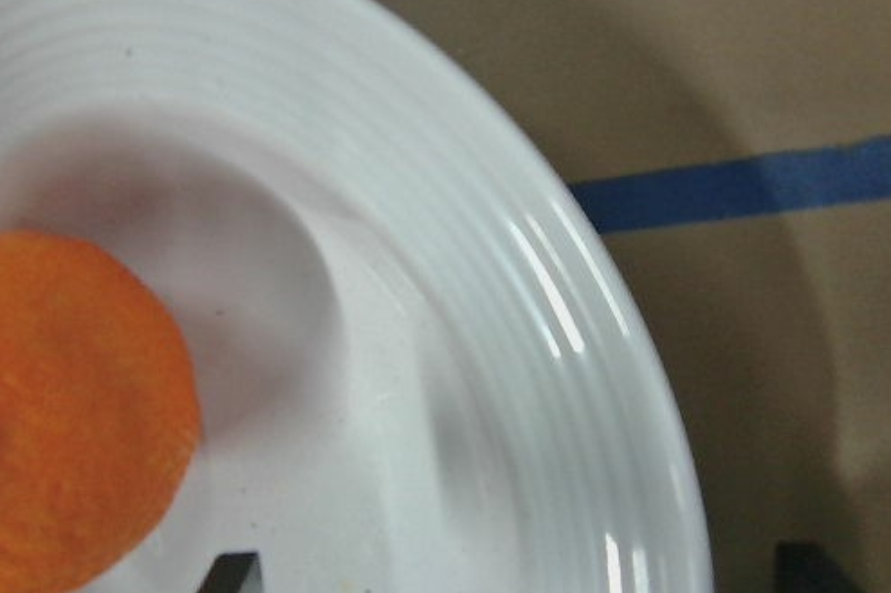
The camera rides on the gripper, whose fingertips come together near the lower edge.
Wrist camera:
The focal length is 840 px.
Q1. Which way should I jog the tool to line it up with the orange, left or right?
A1. Left

Q2. How far do the arm's fingertips sit from the plate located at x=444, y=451?
A2. Approximately 2.5 cm

